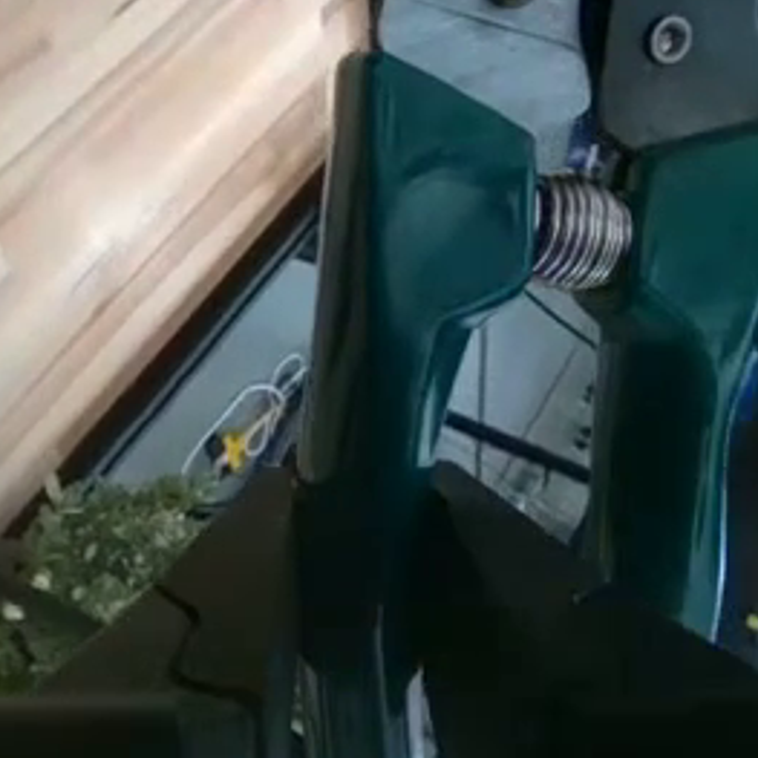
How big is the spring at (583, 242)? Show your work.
True size: about 1.1 cm
Edges: (582, 290), (586, 183)
Size in pixels = sqrt((586 - 582)^2 + (290 - 183)^2) = 107 px
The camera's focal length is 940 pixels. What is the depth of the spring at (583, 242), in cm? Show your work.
Depth = focal length * true size / size in pixels = 940 * 1.1 / 107 = 9.7 cm
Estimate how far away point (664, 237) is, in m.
0.10
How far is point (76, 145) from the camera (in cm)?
44.6
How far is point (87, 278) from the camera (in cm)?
48.8
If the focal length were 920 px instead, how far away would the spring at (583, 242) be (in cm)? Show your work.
Depth = focal length * true size / size in pixels = 920 * 1.1 / 107 = 9.5 cm
